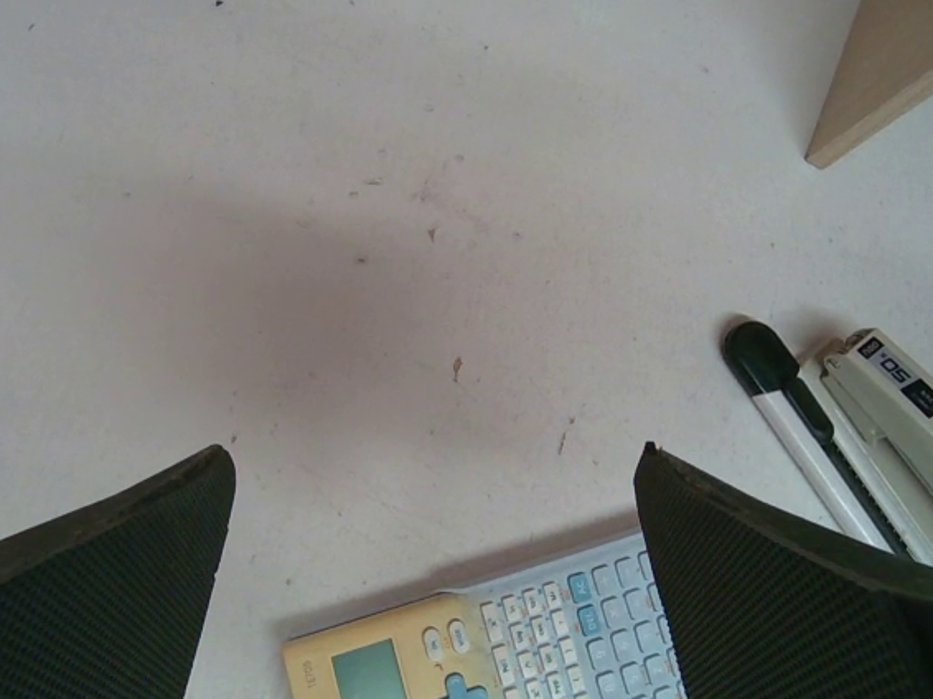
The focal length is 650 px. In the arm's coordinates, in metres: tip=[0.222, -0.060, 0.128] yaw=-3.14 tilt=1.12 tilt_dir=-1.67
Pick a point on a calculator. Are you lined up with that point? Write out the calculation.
Calculator: pixel (536, 671)
Going straight down, the gripper lands at: (378, 493)
Offset right in the picture ≈ 0.060 m
Offset up in the picture ≈ -0.067 m
Picture right, in the arm's axes = (cos(yaw), sin(yaw)) = (cos(-3.14), sin(-3.14)) = (-1.000, -0.002)
Picture up, in the arm's axes = (-sin(yaw), cos(yaw)) = (0.002, -1.000)
Move = offset right × picture right + offset up × picture up = 0.060 × (-1.000, -0.002) + (-0.067) × (0.002, -1.000) = (-0.060, 0.067) m
Target = tip + move = (0.222, -0.060) + (-0.060, 0.067) = (0.162, 0.007) m
Distance to move = √((-0.060)² + 0.067²) = 0.090 m
Lined up (within 0.02 m)? 0.090 ≥ 0.02, so no
